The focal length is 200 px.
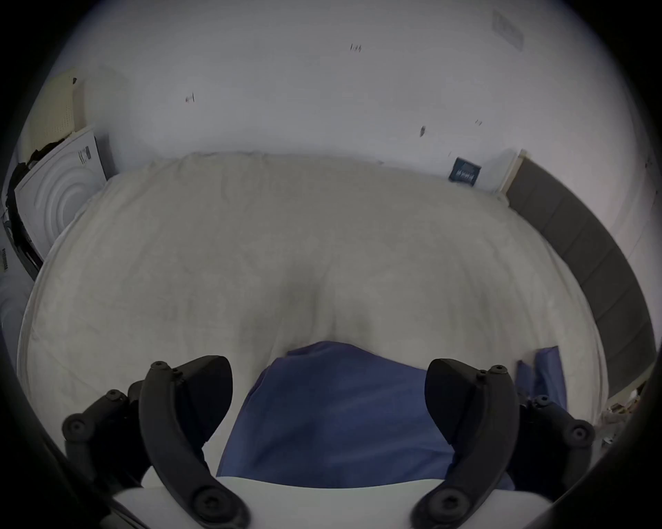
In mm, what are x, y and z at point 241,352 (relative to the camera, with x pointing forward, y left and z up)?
(190, 99, -96)

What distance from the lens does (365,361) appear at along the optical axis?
0.200 metres

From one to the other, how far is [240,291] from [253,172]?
39.8 centimetres

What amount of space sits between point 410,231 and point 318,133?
573mm

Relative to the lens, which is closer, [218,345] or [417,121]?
[218,345]

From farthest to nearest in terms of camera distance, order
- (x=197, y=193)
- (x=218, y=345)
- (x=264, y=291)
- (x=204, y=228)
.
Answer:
(x=197, y=193)
(x=204, y=228)
(x=264, y=291)
(x=218, y=345)

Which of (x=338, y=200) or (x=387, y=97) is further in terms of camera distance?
(x=387, y=97)

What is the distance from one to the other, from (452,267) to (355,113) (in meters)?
0.667

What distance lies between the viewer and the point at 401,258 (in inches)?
12.89

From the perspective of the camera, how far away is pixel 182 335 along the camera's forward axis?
18.5 cm

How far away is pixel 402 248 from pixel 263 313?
0.854 feet

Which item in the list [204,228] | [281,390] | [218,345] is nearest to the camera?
[281,390]

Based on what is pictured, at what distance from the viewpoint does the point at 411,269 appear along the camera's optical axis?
31.3 cm

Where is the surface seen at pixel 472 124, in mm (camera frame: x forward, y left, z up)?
(580, -638, 643)

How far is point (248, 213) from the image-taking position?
355mm

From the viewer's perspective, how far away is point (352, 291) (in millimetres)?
267

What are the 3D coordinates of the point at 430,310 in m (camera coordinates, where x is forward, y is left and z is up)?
(0.261, -0.145, -0.067)

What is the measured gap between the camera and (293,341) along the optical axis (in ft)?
0.683

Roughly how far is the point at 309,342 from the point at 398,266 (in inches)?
7.43

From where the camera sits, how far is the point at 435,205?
49.9cm

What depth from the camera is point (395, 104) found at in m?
0.571

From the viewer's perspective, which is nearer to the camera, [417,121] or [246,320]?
[246,320]
